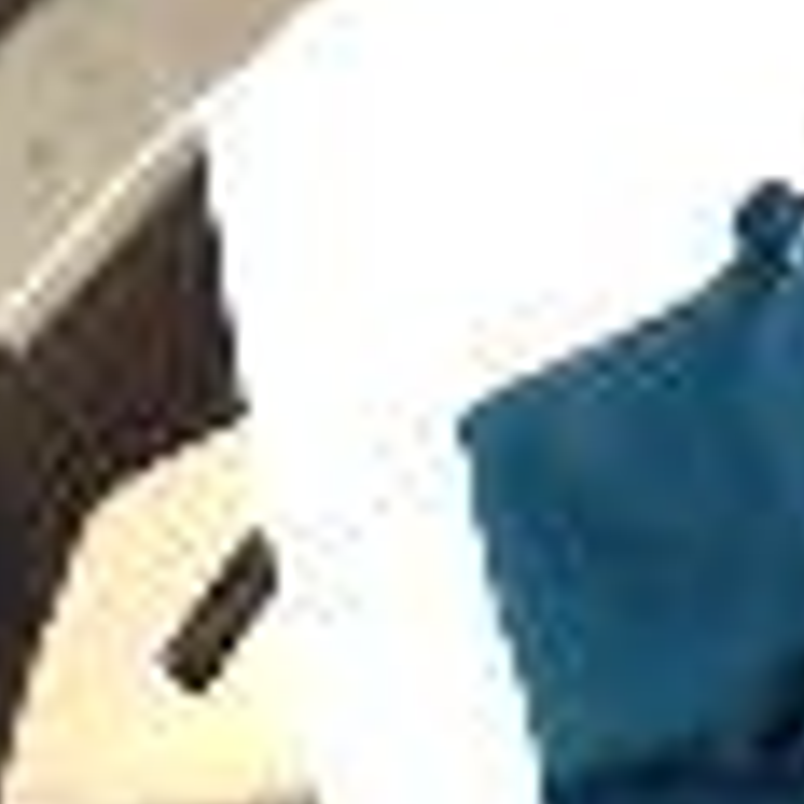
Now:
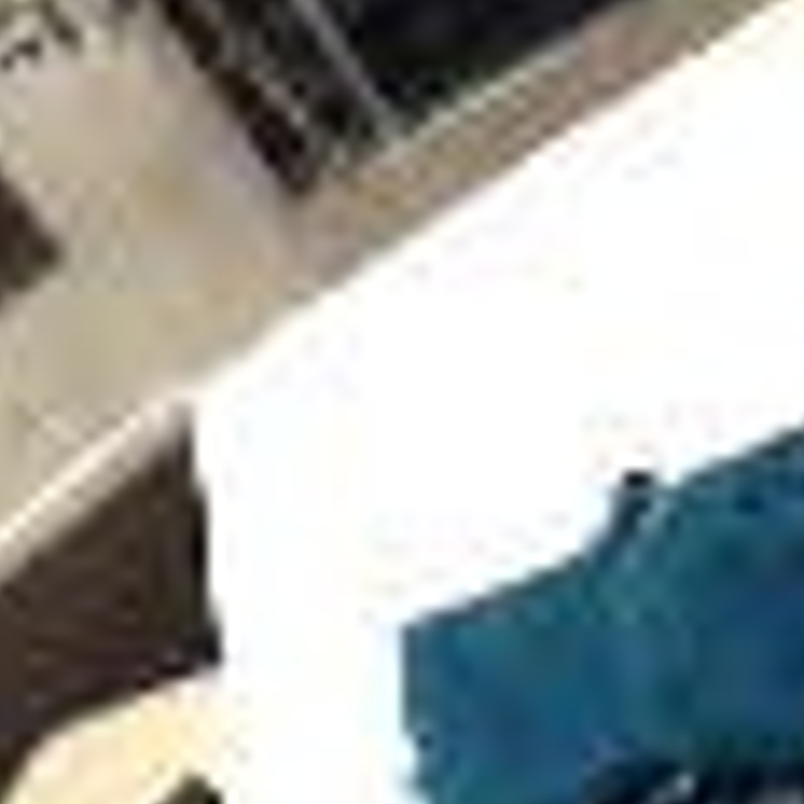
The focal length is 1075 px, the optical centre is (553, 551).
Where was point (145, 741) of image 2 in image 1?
[199, 503]
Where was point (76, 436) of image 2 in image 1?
[100, 161]
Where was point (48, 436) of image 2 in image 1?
[72, 165]
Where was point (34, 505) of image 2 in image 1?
[66, 241]
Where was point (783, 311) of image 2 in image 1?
out of view
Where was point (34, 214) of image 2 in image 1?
out of view
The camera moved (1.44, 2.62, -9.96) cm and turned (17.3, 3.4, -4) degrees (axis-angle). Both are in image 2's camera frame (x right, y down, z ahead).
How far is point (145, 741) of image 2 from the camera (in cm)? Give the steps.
Same point in image 1: (199, 503)
Lens distortion: too large to triangulate
Estimated depth ≈ 113.8 cm
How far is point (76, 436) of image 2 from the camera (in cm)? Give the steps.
Same point in image 1: (100, 161)
Lens distortion: too large to triangulate
Estimated depth ≈ 302.0 cm
